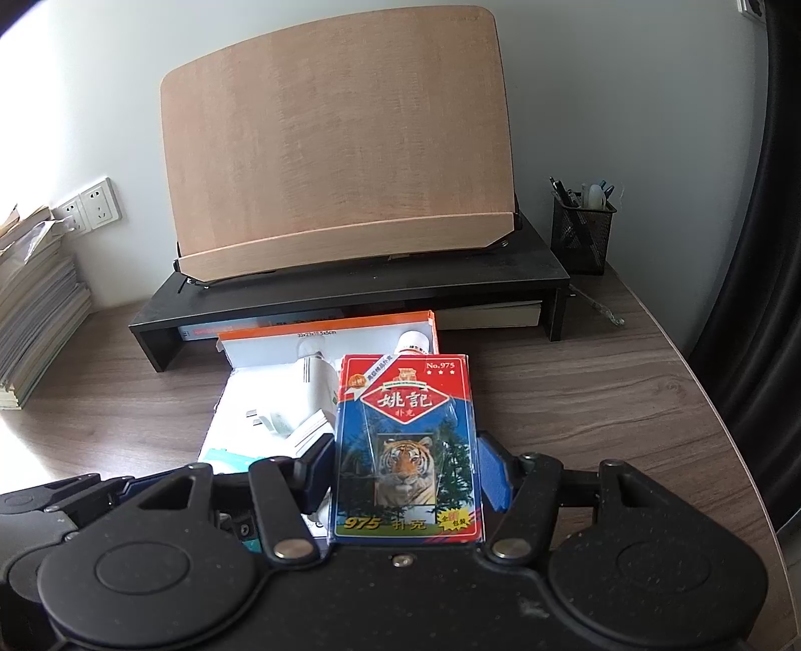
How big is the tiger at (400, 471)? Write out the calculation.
True size ≈ 2.0 cm
Opposite edges: (377, 473), (434, 470)
Size in the image = √((434 − 377)² + (473 − 470)²) = 57 px
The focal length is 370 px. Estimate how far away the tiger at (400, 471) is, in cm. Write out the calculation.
Depth = focal length × true size ÷ size in the image = 370 × 2.0 ÷ 57 = 13.0 cm
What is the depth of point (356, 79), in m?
0.302
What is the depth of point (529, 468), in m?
0.090
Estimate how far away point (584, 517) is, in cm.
22.0
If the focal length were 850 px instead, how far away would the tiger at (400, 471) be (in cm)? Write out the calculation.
Depth = focal length × true size ÷ size in the image = 850 × 2.0 ÷ 57 = 29.8 cm
